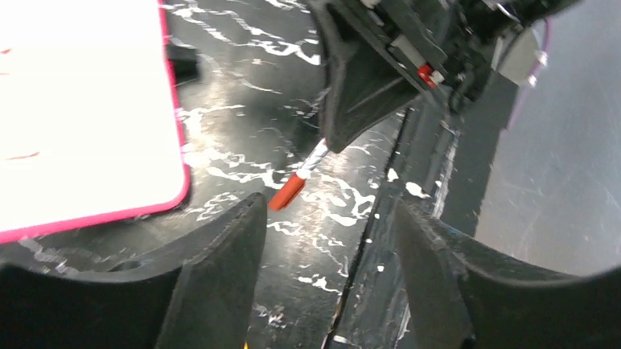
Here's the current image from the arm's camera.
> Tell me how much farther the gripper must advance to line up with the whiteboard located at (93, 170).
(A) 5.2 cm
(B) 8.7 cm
A
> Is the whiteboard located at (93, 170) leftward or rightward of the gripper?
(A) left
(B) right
A
